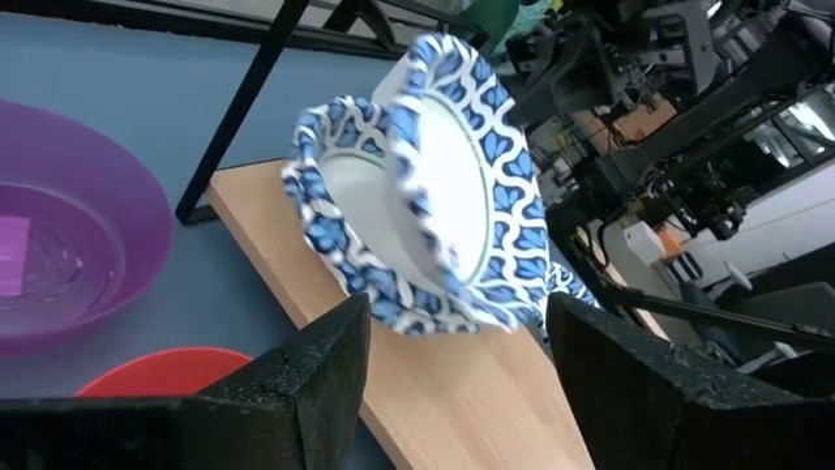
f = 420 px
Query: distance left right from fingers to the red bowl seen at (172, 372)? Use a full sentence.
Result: The left-right offset of the red bowl seen at (172, 372) with respect to the end effector is 5.0 inches left.
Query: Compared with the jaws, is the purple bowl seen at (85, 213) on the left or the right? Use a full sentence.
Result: In this image, the purple bowl seen at (85, 213) sits on the gripper's left.
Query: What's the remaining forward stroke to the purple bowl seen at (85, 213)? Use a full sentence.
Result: Ignoring sideways offset, the purple bowl seen at (85, 213) is ahead of the fingertips along the tool axis by 5.5 inches.
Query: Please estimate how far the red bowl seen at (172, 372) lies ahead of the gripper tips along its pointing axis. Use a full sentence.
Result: For the fingertips to be even with the red bowl seen at (172, 372), the arm must advance 2.6 inches.
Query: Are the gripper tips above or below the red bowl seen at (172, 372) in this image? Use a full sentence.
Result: The gripper tips appear above the red bowl seen at (172, 372) in the image.
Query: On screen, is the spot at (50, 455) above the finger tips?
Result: No.
